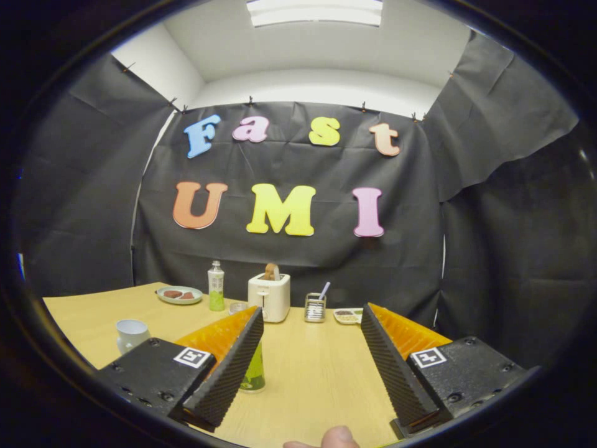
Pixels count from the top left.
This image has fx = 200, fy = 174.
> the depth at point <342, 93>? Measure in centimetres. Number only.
120.2
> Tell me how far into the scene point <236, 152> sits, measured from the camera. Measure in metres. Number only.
1.079
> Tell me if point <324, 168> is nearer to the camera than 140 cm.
yes
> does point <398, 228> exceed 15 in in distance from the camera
yes
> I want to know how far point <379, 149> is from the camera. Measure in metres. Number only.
1.027
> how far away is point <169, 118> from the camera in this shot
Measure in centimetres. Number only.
112.2
